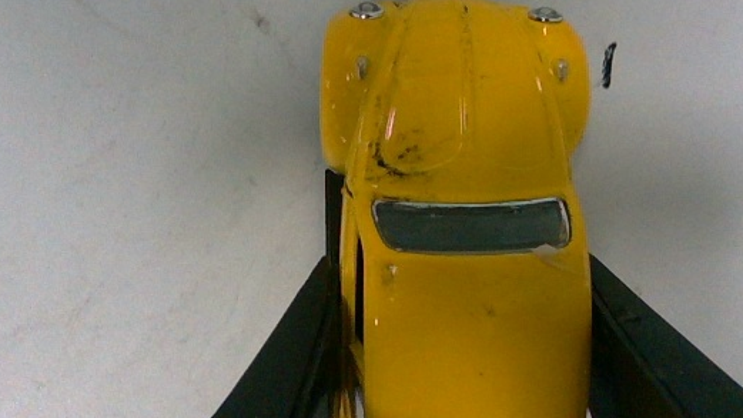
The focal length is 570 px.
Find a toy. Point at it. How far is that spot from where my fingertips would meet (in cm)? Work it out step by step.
Where the fingertips would meet: pixel (425, 270), depth ≈ 10.0 cm
Toy: pixel (459, 221), depth ≈ 8.1 cm
Ahead = object depth - fingertip depth = 8.1 - 10.0 = -1.9 cm
Right of the fingertips ≈ 0.3 cm
Down from the fingertips ≈ -1.1 cm
Total distance = √(ahead² + right² + down²) = √((-1.9)² + 0.3² + (-1.1)²) = 2.2 cm
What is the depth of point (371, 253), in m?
0.08
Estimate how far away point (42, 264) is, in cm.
10.4
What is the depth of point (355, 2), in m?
0.11
